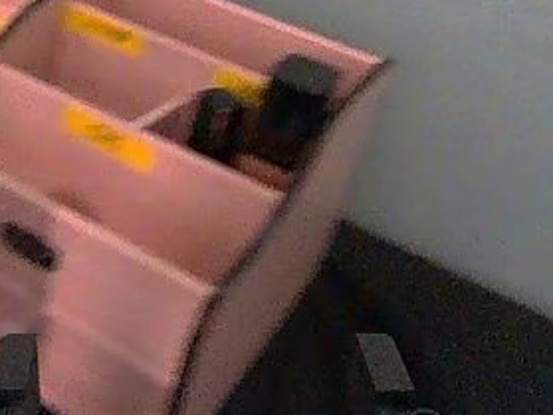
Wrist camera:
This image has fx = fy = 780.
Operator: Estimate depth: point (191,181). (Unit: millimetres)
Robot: approx. 340 millimetres
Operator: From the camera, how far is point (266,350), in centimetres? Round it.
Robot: approx. 41 centimetres
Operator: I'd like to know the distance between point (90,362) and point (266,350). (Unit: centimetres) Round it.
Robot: approx. 10 centimetres
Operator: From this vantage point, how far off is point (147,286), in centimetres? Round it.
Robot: approx. 30 centimetres
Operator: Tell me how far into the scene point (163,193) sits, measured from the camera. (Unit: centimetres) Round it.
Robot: approx. 35 centimetres
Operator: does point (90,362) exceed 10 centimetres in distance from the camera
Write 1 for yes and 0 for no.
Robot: 1
